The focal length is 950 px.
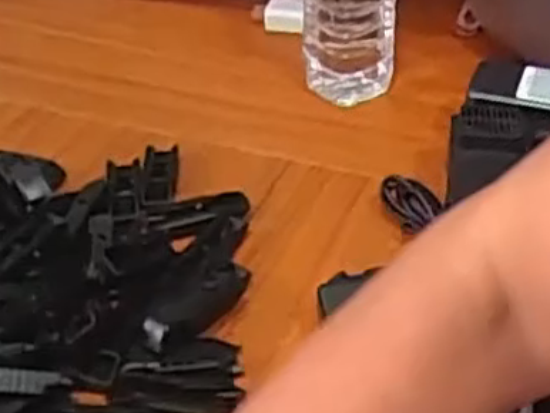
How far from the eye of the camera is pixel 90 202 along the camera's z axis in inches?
23.72

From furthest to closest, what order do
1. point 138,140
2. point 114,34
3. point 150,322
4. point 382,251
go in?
point 114,34
point 138,140
point 382,251
point 150,322

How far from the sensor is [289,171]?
647mm

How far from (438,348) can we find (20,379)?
0.24 m

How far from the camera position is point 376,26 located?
0.69 metres

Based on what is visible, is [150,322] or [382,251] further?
[382,251]

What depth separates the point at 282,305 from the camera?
549mm

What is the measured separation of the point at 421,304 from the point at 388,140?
0.36m

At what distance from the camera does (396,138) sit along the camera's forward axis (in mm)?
679

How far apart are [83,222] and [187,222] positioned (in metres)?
0.06

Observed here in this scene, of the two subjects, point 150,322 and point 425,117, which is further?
point 425,117

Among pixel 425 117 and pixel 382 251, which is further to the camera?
pixel 425 117

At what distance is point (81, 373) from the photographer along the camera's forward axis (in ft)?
1.61

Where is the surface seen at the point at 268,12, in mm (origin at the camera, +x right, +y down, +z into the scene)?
(-5, -166, 804)

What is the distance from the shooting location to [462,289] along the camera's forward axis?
328 mm

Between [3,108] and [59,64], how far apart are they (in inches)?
2.67

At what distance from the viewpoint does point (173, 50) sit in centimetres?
78.9

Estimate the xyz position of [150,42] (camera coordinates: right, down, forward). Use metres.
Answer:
(-0.104, -0.139, 0.802)

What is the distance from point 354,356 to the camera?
333 millimetres

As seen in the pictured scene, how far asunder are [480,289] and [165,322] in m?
0.22

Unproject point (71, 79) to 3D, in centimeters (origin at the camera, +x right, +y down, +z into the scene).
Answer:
(-16.0, -10.1, 75.9)

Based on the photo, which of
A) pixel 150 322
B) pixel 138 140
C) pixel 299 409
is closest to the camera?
pixel 299 409

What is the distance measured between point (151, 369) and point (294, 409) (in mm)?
179
